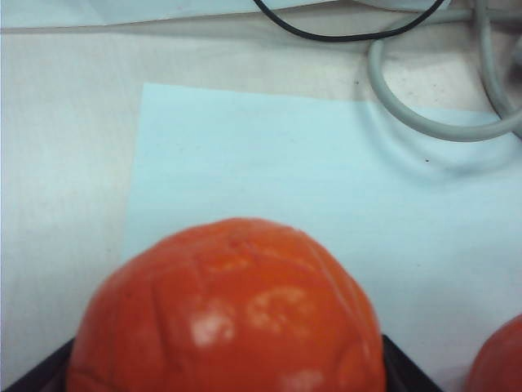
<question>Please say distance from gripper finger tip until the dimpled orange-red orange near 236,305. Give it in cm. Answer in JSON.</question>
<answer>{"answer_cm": 3.4}</answer>
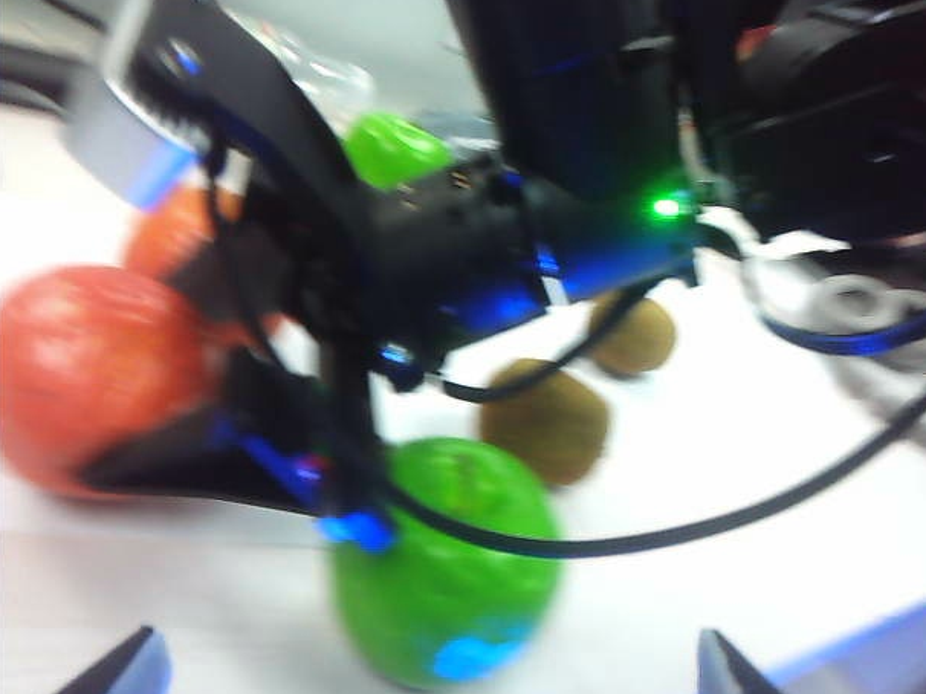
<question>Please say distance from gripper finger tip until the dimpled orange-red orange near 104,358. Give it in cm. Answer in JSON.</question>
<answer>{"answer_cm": 16.5}</answer>
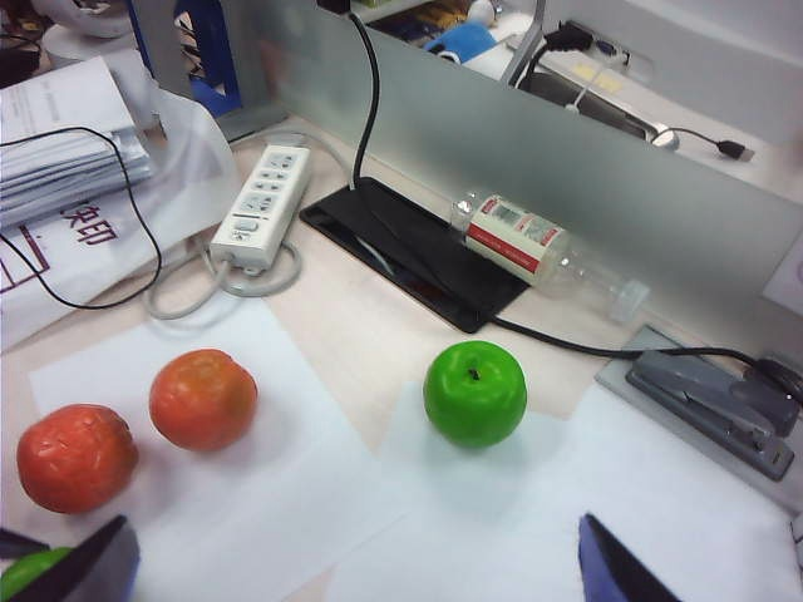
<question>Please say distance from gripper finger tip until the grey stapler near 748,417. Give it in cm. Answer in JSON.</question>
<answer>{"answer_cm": 43.9}</answer>
